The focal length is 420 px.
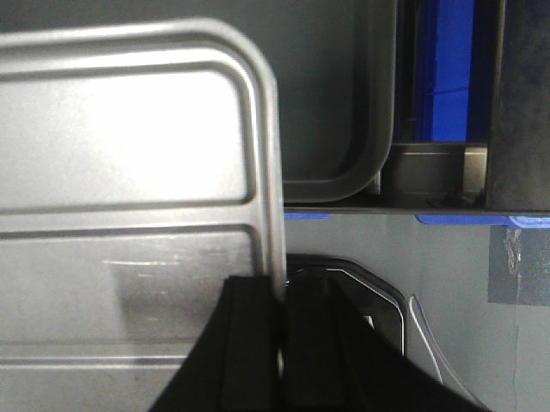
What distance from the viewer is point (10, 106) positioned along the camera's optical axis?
12.6 cm

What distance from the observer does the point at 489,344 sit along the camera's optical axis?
1016 millimetres

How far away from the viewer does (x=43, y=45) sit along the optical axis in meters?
0.118

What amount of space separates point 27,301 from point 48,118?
0.061 m

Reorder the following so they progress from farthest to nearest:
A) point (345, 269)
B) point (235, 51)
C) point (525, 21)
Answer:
1. point (345, 269)
2. point (525, 21)
3. point (235, 51)

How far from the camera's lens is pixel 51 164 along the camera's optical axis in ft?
0.420

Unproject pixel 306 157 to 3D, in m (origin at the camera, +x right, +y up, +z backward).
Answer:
(0.019, 0.020, -0.251)

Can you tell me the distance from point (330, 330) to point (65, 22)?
25.2cm

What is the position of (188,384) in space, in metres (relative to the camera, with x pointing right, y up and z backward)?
(-0.015, -0.033, -0.074)

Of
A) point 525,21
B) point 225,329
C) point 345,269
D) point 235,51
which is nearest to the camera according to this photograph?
point 225,329

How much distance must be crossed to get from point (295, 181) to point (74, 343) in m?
0.143

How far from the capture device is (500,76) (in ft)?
0.764

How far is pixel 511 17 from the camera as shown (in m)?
0.224

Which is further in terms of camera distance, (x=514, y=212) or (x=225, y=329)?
(x=514, y=212)

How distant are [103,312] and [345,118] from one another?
16.6 cm

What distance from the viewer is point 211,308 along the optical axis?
0.135 meters

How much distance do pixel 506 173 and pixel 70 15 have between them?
26.6 centimetres

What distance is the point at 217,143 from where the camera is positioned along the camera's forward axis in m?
0.124

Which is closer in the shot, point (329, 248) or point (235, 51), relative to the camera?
point (235, 51)

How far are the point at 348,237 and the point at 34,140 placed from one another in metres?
0.924

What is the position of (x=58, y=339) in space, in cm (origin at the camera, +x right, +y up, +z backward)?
(-7.2, -5.0, -14.4)

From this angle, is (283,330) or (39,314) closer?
(283,330)

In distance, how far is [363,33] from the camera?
0.238 m
